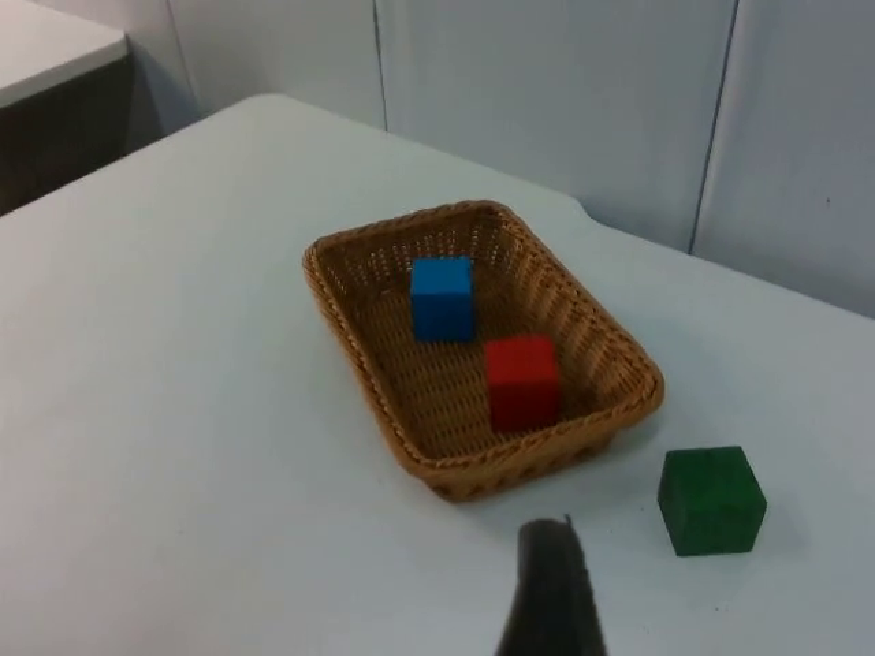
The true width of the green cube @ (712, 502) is 69 mm.
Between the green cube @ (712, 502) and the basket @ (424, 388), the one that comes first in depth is the green cube.
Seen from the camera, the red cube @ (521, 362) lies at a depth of 596 mm.
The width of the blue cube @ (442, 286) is 48 mm.
